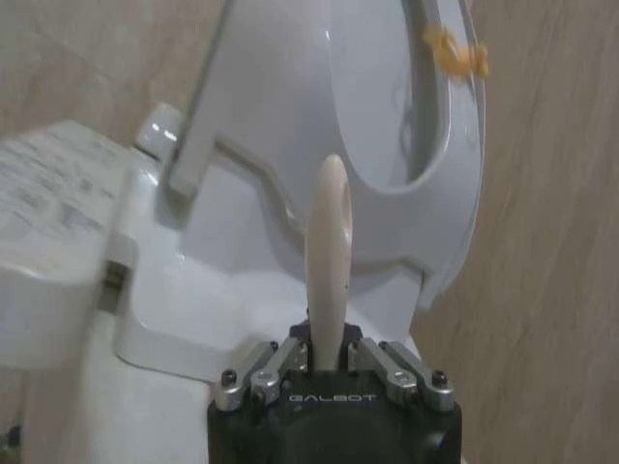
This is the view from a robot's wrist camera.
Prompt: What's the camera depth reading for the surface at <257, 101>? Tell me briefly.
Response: Somewhere near 26.9 cm.

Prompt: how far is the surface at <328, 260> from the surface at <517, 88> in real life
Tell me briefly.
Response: About 83.6 cm.

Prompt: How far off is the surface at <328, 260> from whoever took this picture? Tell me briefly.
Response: About 15.7 cm from the camera.

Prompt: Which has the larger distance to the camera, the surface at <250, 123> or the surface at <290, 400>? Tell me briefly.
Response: That would be the surface at <250, 123>.

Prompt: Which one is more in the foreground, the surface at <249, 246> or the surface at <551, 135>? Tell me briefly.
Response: I'd say the surface at <249, 246>.

